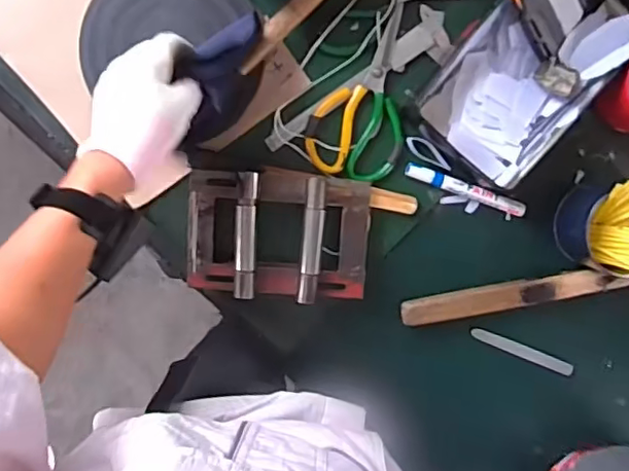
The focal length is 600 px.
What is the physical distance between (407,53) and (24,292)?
18.09 inches

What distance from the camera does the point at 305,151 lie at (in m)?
0.677

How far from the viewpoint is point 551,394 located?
818mm

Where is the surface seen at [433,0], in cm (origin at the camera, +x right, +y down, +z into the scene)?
(13.1, -25.8, 66.7)

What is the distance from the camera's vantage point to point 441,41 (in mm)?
668

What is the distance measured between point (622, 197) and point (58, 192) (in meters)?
0.545

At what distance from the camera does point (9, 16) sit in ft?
2.089

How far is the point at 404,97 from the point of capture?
2.195 ft

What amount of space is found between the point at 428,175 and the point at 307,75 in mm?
175

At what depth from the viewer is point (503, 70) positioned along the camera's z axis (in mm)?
641

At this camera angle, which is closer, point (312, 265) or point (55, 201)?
point (55, 201)

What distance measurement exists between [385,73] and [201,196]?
241 millimetres

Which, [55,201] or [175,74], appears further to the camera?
[175,74]

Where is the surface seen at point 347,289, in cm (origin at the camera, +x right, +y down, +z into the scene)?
(3.6, 6.0, 67.3)

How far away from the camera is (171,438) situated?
348 mm

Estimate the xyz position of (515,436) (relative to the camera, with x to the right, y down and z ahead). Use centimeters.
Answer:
(27.9, 28.1, 85.4)

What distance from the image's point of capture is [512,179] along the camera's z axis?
64.9 cm

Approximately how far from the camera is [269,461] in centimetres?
37.6

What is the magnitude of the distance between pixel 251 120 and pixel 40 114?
234 mm

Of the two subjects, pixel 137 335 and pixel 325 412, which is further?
pixel 137 335

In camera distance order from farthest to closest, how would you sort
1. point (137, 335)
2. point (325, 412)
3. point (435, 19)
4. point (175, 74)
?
point (137, 335)
point (435, 19)
point (325, 412)
point (175, 74)

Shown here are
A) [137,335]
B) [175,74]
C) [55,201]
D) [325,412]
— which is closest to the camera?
[55,201]

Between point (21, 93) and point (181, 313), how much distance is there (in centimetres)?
87.1
